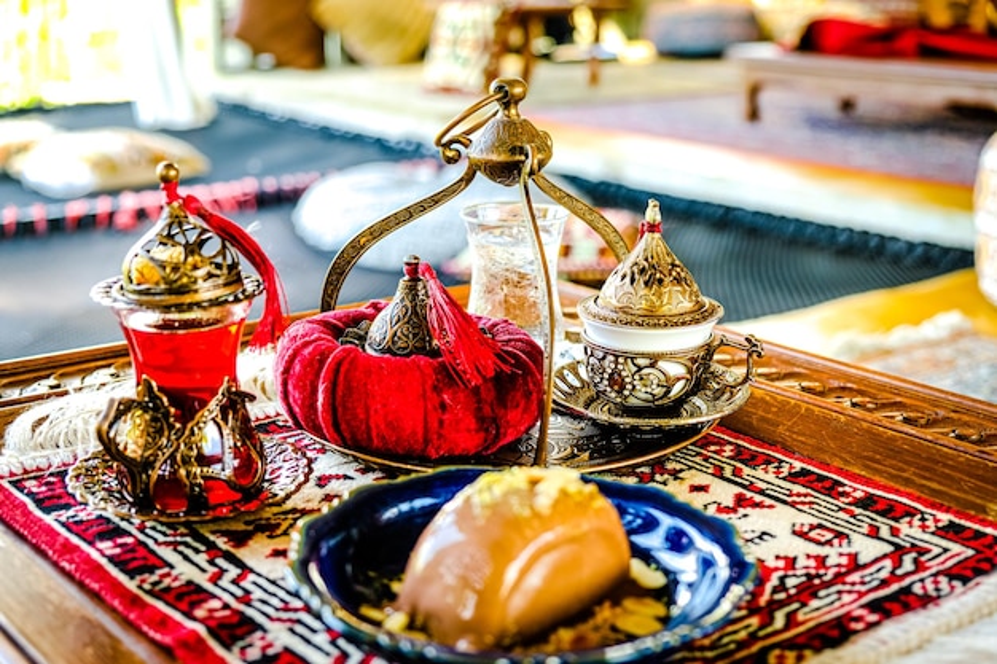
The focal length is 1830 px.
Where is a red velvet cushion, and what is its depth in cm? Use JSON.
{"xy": [403, 392], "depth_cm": 80.0}
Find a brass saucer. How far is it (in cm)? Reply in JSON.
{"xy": [117, 502], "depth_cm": 80.1}
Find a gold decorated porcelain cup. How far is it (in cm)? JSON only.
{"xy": [652, 327], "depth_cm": 83.7}
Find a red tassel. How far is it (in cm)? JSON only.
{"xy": [255, 258], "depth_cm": 80.5}
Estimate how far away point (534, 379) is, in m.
0.826
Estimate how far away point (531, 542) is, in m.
0.650
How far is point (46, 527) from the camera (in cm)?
78.3
